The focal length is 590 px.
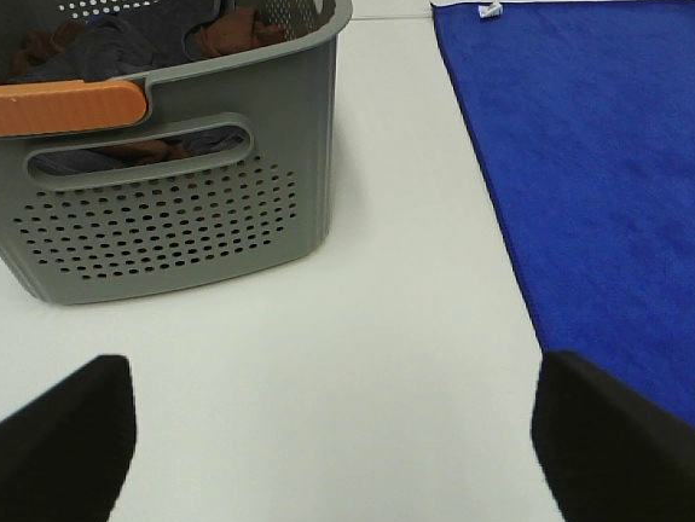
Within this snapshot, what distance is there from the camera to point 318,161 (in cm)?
38.8

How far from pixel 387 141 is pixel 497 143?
101 mm

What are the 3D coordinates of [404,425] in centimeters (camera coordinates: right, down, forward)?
(3.6, 10.3, 38.0)

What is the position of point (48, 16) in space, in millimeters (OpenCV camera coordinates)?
(-299, -245, 588)

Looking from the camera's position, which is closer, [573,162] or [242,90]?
[242,90]

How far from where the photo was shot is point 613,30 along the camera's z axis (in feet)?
2.214

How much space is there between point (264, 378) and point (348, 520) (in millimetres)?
103

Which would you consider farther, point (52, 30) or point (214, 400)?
point (52, 30)

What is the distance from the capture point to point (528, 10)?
0.703m

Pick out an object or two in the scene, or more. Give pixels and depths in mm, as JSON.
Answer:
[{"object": "grey perforated basket", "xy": [167, 181], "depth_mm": 351}]

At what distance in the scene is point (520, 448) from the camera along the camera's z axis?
0.373 m

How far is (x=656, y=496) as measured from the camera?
83 mm

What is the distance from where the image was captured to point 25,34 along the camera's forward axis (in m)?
0.563

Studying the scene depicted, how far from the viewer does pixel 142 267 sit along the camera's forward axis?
15.99 inches

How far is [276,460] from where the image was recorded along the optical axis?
366 mm

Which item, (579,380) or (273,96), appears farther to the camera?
(273,96)

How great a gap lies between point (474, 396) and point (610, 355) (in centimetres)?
10.1

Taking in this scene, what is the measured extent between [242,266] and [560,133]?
32.7cm
